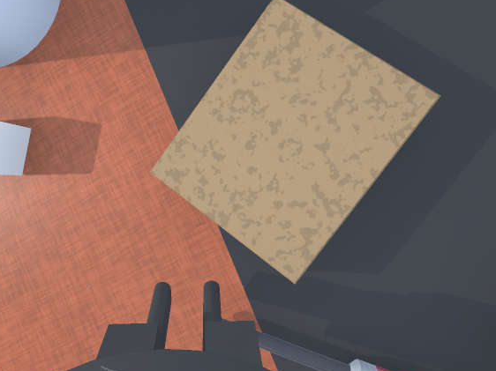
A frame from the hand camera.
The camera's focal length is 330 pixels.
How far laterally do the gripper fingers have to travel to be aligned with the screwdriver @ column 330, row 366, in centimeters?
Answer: right 6.2 centimeters
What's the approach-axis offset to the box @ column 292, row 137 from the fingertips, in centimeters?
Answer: 1.3 centimeters
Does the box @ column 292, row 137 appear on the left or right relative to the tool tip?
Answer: right
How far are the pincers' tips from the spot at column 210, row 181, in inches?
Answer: 2.0 inches
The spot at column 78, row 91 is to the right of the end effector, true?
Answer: no
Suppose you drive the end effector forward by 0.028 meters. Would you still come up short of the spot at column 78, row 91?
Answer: yes
